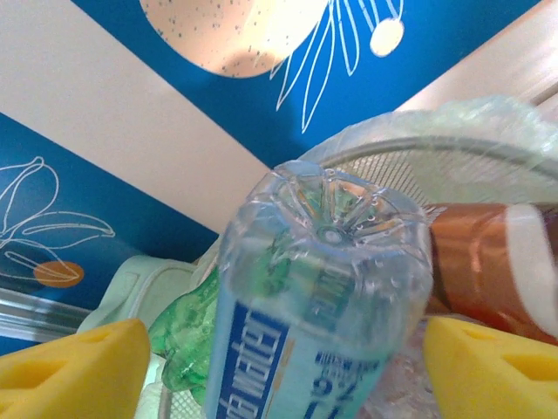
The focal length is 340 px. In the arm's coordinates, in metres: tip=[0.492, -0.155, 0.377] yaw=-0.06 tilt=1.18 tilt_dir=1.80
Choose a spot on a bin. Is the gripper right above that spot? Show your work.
Bin: at (453, 156)
Where the gripper would land: (388, 378)
Gap right in the image ≈ 0.054 m
Gap up in the image ≈ 0.094 m
Image right, in the arm's axes = (cos(yaw), sin(yaw)) = (cos(-0.06), sin(-0.06)) = (0.998, -0.060)
Image up, in the arm's axes = (-sin(yaw), cos(yaw)) = (0.060, 0.998)
Move = gap right * image right + gap up * image up = 0.054 * (0.998, -0.060) + 0.094 * (0.060, 0.998) = (0.060, 0.091) m
Goal = tip + move = (0.492, -0.155) + (0.060, 0.091) = (0.552, -0.064) m
Length of the move = sqrt(0.060^2 + 0.091^2) = 0.109 m
Lined up (within 0.02 m)? 0.109 >= 0.02, so no
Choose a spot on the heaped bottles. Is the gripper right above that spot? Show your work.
Heaped bottles: at (476, 263)
Where the gripper would land: (388, 378)
Gap right in the image ≈ 0.047 m
Gap up in the image ≈ 0.034 m
Image right, in the arm's axes = (cos(yaw), sin(yaw)) = (cos(-0.06), sin(-0.06)) = (0.998, -0.060)
Image up, in the arm's axes = (-sin(yaw), cos(yaw)) = (0.060, 0.998)
Move = gap right * image right + gap up * image up = 0.047 * (0.998, -0.060) + 0.034 * (0.060, 0.998) = (0.049, 0.031) m
Goal = tip + move = (0.492, -0.155) + (0.049, 0.031) = (0.541, -0.124) m
Length of the move = sqrt(0.049^2 + 0.031^2) = 0.058 m
Lined up (within 0.02 m)? 0.058 >= 0.02, so no
